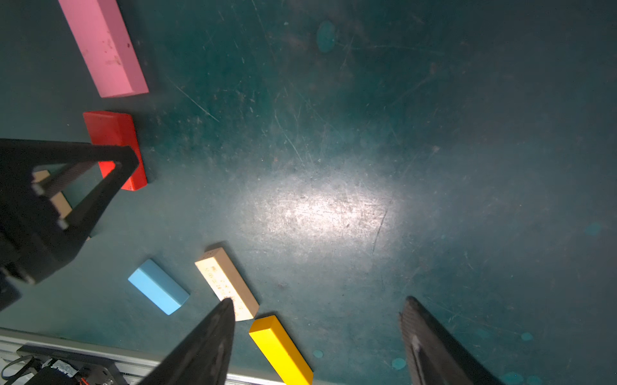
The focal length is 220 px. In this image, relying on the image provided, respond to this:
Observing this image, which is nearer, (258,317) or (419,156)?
(419,156)

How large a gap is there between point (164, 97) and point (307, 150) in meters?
0.117

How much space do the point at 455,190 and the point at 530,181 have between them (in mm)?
44

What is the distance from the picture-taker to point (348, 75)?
0.139 metres

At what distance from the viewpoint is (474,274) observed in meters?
0.174

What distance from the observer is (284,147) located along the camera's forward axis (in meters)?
0.163

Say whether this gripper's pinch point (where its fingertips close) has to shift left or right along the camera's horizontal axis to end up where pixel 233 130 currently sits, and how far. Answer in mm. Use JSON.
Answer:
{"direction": "left", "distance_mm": 60}

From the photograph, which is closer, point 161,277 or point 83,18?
point 83,18

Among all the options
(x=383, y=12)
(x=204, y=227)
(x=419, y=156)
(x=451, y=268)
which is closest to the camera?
(x=383, y=12)

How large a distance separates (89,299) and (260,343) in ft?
0.827

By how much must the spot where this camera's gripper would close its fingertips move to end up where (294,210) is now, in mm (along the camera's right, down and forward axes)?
(-14, -34, 87)

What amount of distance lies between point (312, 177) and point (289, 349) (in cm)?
18.4

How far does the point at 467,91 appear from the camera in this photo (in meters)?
0.130

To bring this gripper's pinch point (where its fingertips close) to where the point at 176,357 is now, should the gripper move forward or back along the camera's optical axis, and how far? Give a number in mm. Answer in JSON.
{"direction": "back", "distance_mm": 26}

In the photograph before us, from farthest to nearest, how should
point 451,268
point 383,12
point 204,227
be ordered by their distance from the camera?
point 204,227 > point 451,268 > point 383,12

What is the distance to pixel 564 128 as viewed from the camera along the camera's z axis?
128 millimetres

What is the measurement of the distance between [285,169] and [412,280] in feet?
0.460

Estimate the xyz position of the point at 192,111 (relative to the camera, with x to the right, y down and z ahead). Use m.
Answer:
(-0.091, -0.056, 0.166)

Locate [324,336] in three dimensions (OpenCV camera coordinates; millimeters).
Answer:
(14, 147, 233)

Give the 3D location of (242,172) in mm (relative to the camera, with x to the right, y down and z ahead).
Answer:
(-56, -14, 178)

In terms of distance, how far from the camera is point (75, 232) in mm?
126

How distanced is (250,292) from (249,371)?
0.444 feet

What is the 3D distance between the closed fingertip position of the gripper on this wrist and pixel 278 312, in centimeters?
16.0

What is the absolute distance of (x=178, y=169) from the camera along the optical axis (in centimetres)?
18.8

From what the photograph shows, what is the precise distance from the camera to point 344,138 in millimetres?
153

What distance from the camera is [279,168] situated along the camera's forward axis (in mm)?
171
